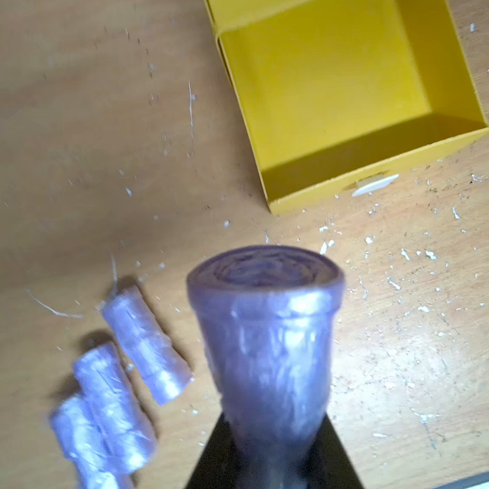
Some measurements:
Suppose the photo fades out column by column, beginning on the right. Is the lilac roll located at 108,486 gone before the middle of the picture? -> no
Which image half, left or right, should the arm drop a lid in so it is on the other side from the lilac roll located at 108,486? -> right
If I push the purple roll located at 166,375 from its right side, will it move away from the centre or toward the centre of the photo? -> away from the centre
